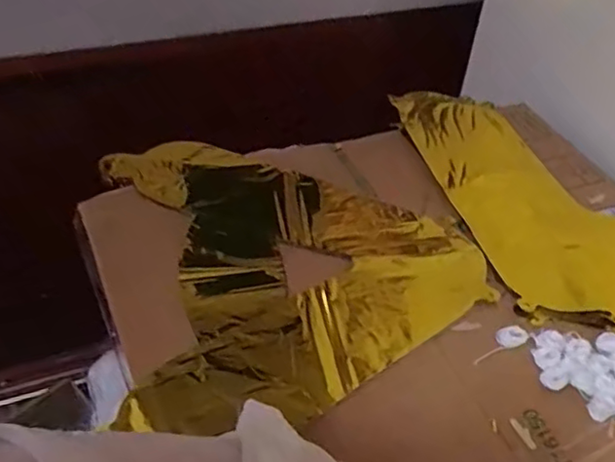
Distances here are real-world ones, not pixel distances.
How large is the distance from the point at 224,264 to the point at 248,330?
0.083 metres

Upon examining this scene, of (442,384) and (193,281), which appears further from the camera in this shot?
(193,281)

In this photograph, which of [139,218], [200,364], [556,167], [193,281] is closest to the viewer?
[200,364]

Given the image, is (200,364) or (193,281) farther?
(193,281)

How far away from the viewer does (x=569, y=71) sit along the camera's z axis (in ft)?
3.452

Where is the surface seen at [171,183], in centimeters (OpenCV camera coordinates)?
(-14.5, -5.0, 69.5)

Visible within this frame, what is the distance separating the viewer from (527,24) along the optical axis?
1.025m

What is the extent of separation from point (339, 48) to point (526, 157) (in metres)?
0.413

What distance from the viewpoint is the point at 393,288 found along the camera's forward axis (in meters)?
0.603

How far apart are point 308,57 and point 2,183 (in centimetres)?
55.2

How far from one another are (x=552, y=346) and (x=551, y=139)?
0.323 m

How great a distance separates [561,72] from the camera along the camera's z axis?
3.481 ft

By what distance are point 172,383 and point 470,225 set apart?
35.1 cm

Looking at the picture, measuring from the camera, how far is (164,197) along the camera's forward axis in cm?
68.1

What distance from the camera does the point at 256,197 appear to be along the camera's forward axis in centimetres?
67.6

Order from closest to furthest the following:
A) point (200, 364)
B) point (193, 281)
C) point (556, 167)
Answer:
1. point (200, 364)
2. point (193, 281)
3. point (556, 167)

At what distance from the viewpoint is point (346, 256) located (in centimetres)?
62.4

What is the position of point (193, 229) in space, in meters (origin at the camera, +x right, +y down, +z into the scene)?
(-0.116, -0.001, 0.657)

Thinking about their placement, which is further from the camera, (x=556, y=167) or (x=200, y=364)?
(x=556, y=167)

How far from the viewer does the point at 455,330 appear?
0.575m

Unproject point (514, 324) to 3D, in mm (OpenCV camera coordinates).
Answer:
(184, 83, 580)

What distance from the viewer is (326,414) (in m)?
0.511

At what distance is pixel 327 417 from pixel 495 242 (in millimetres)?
281
